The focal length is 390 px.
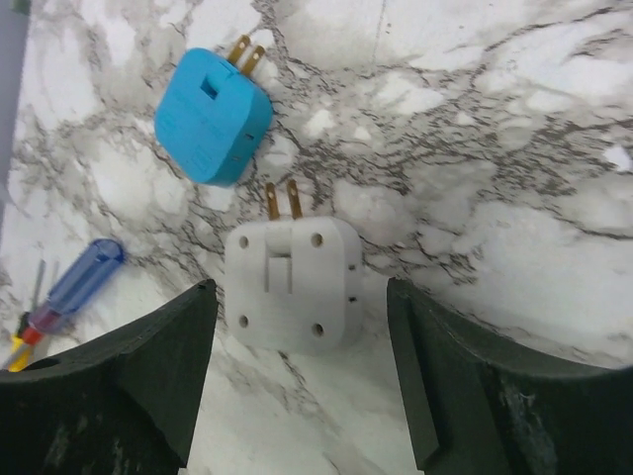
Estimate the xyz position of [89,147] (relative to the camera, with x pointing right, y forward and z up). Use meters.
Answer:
(-0.173, 0.289, 0.069)

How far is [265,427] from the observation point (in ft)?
0.618

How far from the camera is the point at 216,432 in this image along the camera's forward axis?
0.207 m

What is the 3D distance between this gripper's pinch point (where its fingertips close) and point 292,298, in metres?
0.015

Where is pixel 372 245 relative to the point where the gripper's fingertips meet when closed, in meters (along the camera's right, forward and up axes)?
(0.028, 0.012, 0.017)

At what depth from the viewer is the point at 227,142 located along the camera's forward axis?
0.606 feet

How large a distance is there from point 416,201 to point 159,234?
162 mm

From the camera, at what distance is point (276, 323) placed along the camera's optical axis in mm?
166

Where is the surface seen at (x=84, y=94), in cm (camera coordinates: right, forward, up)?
(-18.1, 29.5, 11.2)

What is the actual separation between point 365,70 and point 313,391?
0.142 metres

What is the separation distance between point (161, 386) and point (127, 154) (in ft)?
0.684

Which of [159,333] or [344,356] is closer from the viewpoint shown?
[159,333]

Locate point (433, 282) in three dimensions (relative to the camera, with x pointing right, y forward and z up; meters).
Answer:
(0.043, 0.146, -0.016)

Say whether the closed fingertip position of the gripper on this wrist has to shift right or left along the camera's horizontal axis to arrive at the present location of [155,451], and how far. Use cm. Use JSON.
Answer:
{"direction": "left", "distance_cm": 3.4}

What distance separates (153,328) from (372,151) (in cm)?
10.8

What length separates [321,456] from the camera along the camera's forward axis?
0.559 ft

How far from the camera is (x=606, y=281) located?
118mm

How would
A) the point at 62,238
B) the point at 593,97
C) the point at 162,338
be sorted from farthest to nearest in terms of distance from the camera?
the point at 62,238 > the point at 593,97 > the point at 162,338

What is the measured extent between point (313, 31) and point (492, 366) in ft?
0.551

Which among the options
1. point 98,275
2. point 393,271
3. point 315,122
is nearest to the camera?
point 393,271

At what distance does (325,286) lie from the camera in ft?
0.504

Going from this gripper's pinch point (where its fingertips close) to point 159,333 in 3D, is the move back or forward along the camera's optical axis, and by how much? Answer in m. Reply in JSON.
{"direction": "back", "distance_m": 0.052}

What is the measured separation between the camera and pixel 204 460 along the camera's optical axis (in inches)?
8.30

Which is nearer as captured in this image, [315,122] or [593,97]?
[593,97]

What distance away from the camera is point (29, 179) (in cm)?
34.5

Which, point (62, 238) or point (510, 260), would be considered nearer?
point (510, 260)

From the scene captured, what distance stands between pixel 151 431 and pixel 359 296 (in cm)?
9.1
